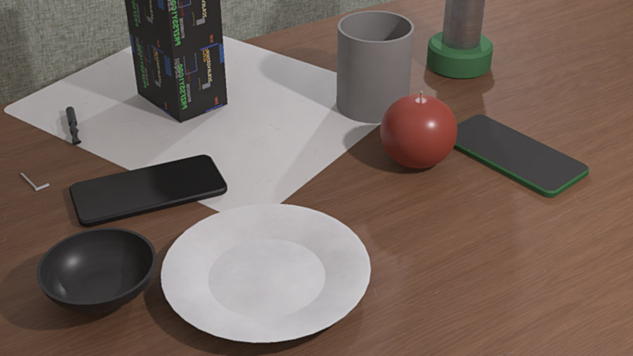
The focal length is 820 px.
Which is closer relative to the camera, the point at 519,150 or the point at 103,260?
the point at 103,260

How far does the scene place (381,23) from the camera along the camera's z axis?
978mm

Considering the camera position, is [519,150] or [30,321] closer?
[30,321]

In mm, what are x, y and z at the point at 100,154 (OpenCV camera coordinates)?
(-240, -26, 906)

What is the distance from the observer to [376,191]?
2.782 ft

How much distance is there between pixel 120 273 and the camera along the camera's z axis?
29.05 inches

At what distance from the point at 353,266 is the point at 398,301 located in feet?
0.169

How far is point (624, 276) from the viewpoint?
2.427ft

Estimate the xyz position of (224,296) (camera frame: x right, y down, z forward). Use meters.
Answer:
(-0.081, 0.103, 0.712)

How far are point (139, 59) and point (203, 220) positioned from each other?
0.945 ft

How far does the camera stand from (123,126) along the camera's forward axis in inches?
37.57

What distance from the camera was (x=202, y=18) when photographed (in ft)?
3.000

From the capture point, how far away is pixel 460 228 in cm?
79.7

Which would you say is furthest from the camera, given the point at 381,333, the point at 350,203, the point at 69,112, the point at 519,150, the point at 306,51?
the point at 306,51

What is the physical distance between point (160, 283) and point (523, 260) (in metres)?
0.335

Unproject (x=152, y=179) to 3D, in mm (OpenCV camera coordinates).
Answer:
(-172, 1, 852)

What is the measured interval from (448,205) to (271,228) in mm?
184

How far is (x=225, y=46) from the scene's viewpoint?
112.9cm

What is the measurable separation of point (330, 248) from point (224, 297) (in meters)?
0.111

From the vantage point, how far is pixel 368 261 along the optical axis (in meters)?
0.732

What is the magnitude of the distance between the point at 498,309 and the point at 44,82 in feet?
2.984

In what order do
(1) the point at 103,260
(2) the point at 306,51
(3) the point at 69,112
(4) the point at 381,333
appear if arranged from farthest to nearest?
(2) the point at 306,51 > (3) the point at 69,112 > (1) the point at 103,260 > (4) the point at 381,333
